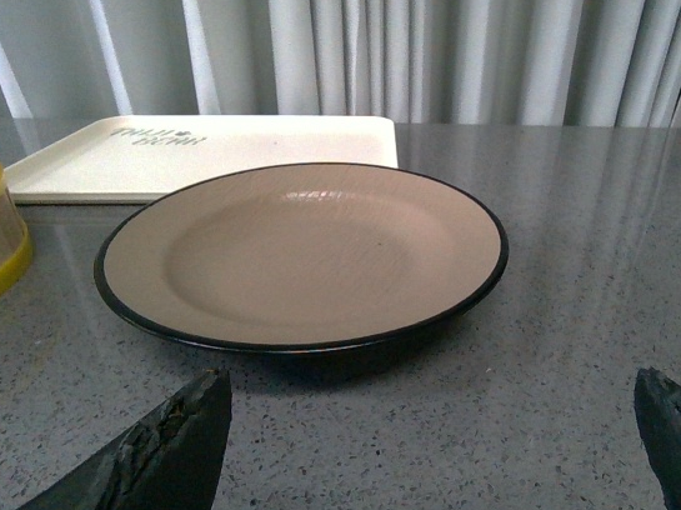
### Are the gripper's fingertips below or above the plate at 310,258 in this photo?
below

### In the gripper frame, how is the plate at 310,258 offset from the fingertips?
left: 0.054m; down: 0.082m; forward: 0.203m

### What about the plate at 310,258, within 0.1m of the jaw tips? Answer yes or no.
no

